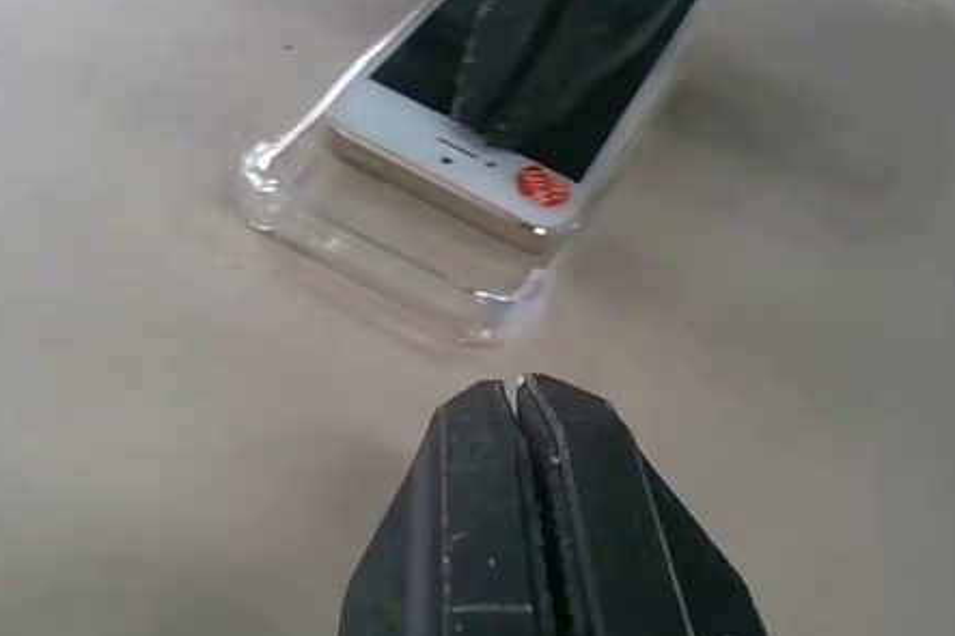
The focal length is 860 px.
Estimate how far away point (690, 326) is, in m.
0.164
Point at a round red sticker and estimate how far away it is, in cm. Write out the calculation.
Location: (544, 188)
Edge pixels: (518, 173), (566, 202)
Size in pixels = sqrt((566 - 518)**2 + (202 - 173)**2) = 56 px
Actual size ~ 1.1 cm
Distance = focal length * actual size / size in pixels = 860 * 1.1 / 56 = 16.9 cm
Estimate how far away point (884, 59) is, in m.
0.247
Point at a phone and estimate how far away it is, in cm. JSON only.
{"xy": [395, 130], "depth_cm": 16.9}
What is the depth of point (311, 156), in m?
0.173
